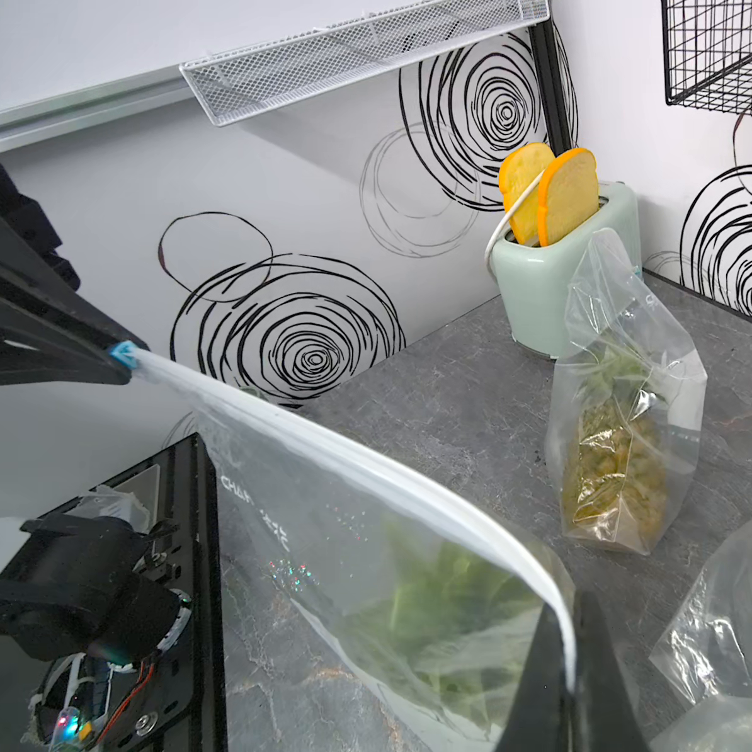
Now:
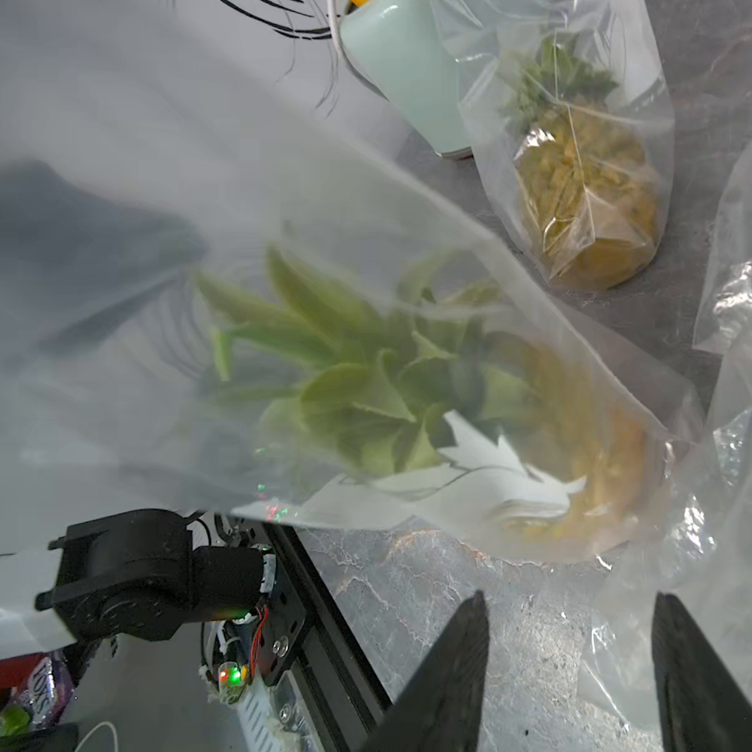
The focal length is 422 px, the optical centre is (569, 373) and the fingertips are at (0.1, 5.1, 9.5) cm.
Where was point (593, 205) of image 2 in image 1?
[621, 511]
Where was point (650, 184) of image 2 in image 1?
[662, 506]
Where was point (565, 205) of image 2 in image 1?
[603, 496]
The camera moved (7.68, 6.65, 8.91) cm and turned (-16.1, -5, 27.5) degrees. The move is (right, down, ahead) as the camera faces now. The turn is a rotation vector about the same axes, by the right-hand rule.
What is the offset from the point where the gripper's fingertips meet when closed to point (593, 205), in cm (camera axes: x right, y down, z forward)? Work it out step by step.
Same point in image 1: (621, 511)
Lens distortion: small, but non-square pixels can throw off triangulation
Depth ≈ 25.0 cm
Right of the camera ≈ 1.4 cm
Down from the camera ≈ -9.3 cm
From the fingertips = (right, down, depth) - fingertips = (1.4, -9.3, 25.0) - (0.1, 5.1, 9.5) = (1.3, -14.4, 15.5) cm
Between the fingers? no
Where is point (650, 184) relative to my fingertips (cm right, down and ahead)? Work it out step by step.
Same point in image 1: (662, 506)
Lens distortion: small, but non-square pixels can throw off triangulation
Depth ≈ 27.2 cm
Right of the camera ≈ 5.2 cm
Down from the camera ≈ -11.4 cm
From the fingertips = (right, down, depth) - fingertips = (5.2, -11.4, 27.2) - (0.1, 5.1, 9.5) = (5.1, -16.5, 17.7) cm
Between the fingers? no
